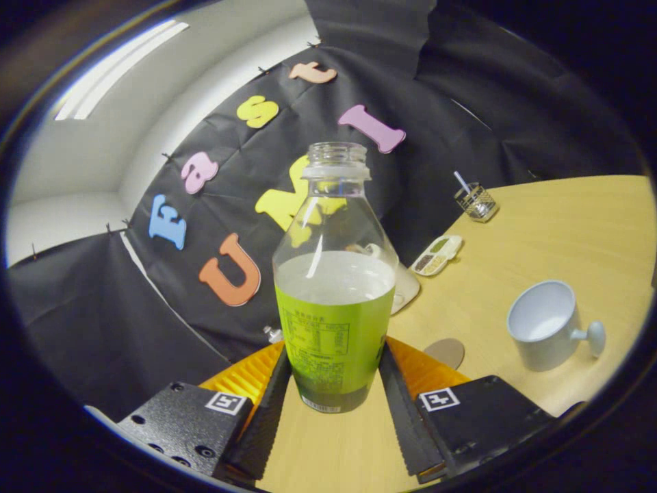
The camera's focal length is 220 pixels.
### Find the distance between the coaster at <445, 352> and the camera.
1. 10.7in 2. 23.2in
1.

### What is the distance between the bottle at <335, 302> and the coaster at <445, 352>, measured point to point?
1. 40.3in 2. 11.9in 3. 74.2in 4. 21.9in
2.

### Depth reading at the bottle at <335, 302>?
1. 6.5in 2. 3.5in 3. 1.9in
2.

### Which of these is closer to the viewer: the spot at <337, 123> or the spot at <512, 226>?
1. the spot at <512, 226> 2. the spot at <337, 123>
1.

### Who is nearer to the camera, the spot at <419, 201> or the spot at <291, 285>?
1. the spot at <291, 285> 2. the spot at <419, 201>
1.

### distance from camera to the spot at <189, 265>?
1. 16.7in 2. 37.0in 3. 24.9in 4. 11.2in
2.

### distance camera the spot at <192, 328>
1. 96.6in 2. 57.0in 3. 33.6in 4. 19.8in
3.

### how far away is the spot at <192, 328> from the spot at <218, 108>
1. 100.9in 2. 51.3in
2.

